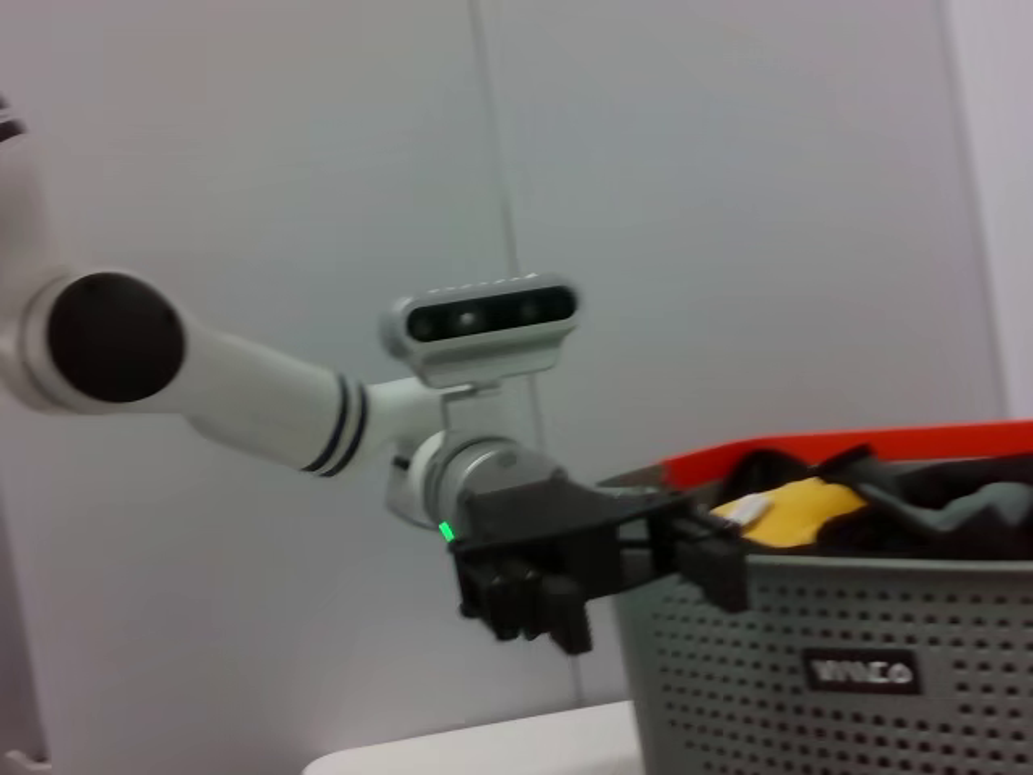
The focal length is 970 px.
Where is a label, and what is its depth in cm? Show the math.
Location: (851, 670)
Edge pixels: (804, 672), (919, 672)
Apparent span = 919 - 804 = 115 px
Actual span ≈ 5.6 cm
Depth = focal length · actual span / apparent span = 970 · 5.6 / 115 = 47.2 cm
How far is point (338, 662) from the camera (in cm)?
76.7
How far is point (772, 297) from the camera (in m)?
0.804
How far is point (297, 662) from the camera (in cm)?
76.1
